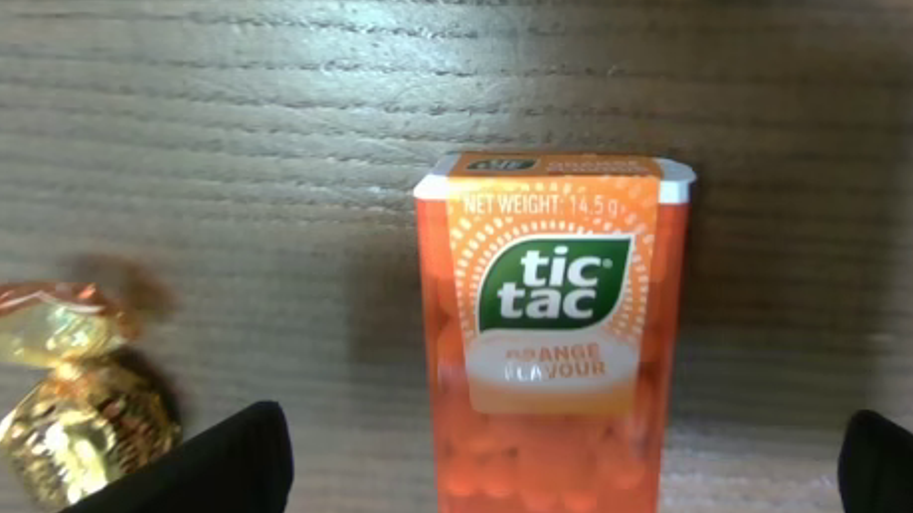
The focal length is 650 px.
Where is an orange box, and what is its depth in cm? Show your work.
Position in the image: (549, 227)
Edge pixels: (426, 346), (670, 350)
Span in pixels = √((670 − 426)² + (350 − 346)²) = 244 px
Actual span ≈ 3.5 cm
Distance from the camera = focal length × actual span ÷ span in pixels = 650 × 3.5 ÷ 244 = 9.3 cm
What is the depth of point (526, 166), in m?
0.091
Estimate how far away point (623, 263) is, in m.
0.088
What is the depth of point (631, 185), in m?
0.086
